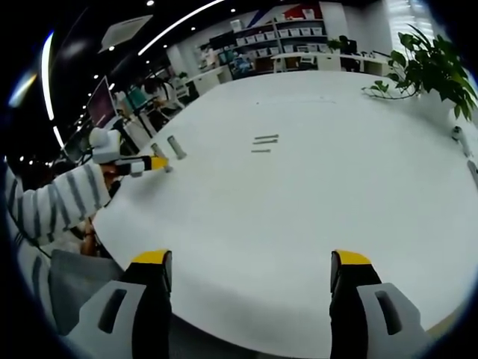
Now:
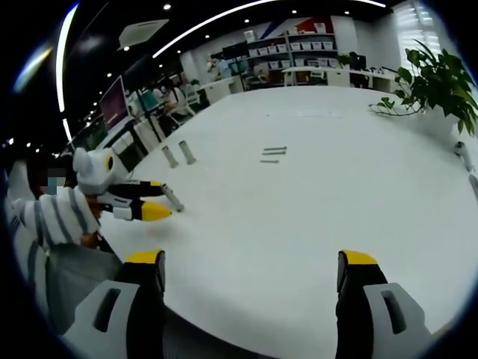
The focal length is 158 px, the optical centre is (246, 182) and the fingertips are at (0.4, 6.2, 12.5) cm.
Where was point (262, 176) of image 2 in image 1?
[253, 167]
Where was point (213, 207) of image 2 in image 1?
[205, 203]
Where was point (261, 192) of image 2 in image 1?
[253, 184]
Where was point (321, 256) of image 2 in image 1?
[316, 251]
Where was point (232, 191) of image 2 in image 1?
[224, 184]
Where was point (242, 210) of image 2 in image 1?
[234, 204]
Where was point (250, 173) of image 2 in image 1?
[241, 164]
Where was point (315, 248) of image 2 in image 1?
[310, 242]
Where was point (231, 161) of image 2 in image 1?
[221, 153]
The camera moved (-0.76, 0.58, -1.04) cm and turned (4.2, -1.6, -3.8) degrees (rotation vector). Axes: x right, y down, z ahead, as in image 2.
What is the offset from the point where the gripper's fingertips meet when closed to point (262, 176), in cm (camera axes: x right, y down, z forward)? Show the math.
Same point in image 1: (253, 167)
Lens distortion: small
Corrected for the turn = (253, 167) rotated by (-4.2, 1.6, 3.8) degrees = (258, 179)
Parallax in x = 258 - 262 = -4 px, too small to triangulate
Depth by eye: about 29.4 cm
Right of the camera = (x - centre x) * depth / focal length = (262 - 246) * 29.4 / 158 = 3.0 cm
Down from the camera = (y - centre y) * depth / focal length = (176 - 182) * 29.4 / 158 = -1.1 cm
Offset = (right, down, depth) - fingertips = (3.0, -1.1, 29.4) - (0.4, 6.2, 12.5) = (2.6, -7.3, 16.9) cm
Between the fingers? no
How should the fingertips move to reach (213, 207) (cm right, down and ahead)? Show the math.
Same point in image 1: (205, 203)
Lens distortion: small
Corrected for the turn = (205, 203) rotated by (-4.2, 1.6, 3.8) degrees = (208, 212)
Parallax in x = 208 - 213 = -5 px, too small to triangulate
Depth by eye: about 26.7 cm
Right of the camera = (x - centre x) * depth / focal length = (213 - 246) * 26.7 / 158 = -5.6 cm
Down from the camera = (y - centre y) * depth / focal length = (207 - 182) * 26.7 / 158 = 4.2 cm
Offset = (right, down, depth) - fingertips = (-5.6, 4.2, 26.7) - (0.4, 6.2, 12.5) = (-6.0, -2.0, 14.2) cm
Between the fingers? no
